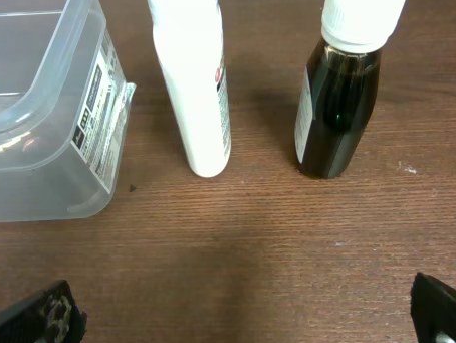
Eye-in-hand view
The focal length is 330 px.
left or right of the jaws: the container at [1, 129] Should be left.
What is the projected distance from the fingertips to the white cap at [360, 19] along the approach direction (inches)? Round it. The white cap at [360, 19] is 3 in ahead.
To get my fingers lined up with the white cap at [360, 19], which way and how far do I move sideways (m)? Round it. Close to 0.05 m to the right.
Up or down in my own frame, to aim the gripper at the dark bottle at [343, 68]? The gripper should go up.
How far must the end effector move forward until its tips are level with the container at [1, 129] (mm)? About 43 mm.
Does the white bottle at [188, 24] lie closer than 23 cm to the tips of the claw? Yep.
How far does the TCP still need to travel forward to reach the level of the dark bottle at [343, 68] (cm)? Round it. Approx. 8 cm.
